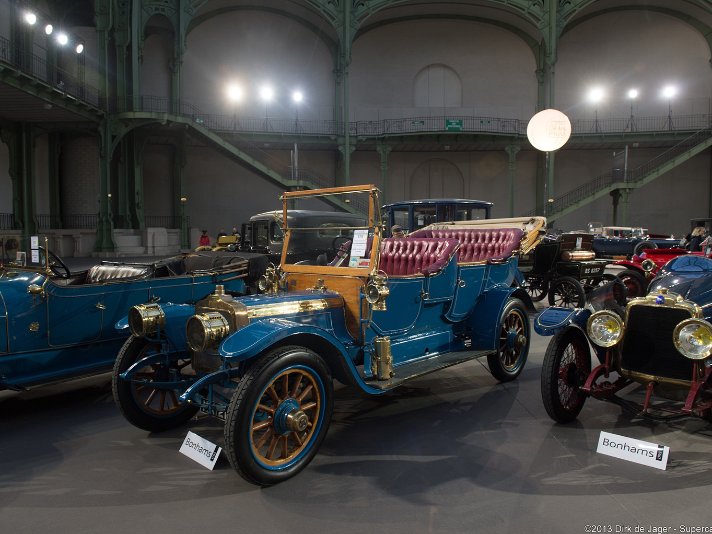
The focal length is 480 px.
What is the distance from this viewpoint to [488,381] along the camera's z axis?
4572 mm

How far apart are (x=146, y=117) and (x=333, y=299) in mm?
16755

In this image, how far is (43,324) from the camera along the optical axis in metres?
3.66

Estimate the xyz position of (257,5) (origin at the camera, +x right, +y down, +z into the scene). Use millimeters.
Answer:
(-4580, -12103, 21951)

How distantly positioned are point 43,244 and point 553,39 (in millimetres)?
22003

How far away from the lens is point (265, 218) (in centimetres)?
1020

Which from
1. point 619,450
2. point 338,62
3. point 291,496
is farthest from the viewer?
point 338,62

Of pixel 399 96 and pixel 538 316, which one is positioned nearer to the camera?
pixel 538 316

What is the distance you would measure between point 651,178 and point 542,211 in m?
4.47

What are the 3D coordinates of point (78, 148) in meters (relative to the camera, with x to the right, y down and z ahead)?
(-11.93, -5.11, 20.12)

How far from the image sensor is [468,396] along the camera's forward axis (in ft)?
13.4

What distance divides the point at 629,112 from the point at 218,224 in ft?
68.0

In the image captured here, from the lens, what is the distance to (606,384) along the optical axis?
11.0ft

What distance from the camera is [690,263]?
401 centimetres

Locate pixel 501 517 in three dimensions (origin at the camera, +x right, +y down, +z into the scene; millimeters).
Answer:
(695, 1197, 2306)

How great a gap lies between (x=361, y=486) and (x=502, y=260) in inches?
110

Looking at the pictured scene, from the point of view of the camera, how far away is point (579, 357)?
11.7 ft

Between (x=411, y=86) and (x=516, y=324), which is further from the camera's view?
(x=411, y=86)

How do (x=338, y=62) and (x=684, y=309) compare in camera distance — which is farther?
(x=338, y=62)

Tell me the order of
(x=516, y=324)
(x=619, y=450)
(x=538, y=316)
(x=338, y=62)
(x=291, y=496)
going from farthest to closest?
(x=338, y=62) > (x=516, y=324) > (x=538, y=316) > (x=619, y=450) > (x=291, y=496)

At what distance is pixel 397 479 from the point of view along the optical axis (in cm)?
266

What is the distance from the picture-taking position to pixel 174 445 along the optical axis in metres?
3.06

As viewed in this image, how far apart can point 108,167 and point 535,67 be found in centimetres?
2004
